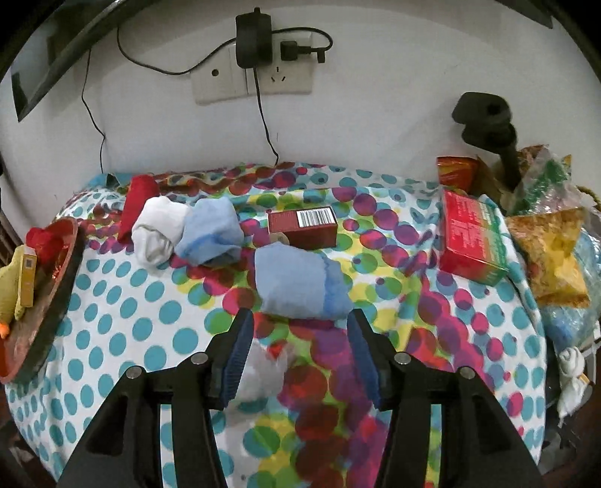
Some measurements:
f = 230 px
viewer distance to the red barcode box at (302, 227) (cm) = 20.1
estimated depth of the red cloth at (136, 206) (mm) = 227
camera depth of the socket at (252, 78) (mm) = 229
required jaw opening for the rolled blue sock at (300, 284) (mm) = 63
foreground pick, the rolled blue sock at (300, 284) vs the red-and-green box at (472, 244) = rolled blue sock
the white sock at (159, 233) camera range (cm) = 20.3
